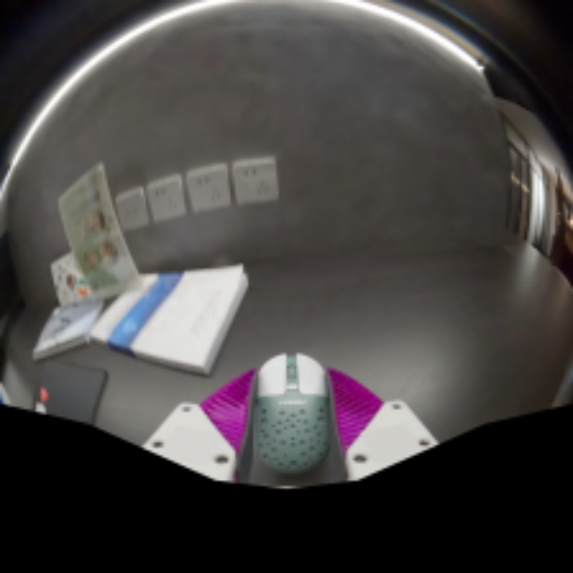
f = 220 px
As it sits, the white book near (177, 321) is 3.5 centimeters tall.
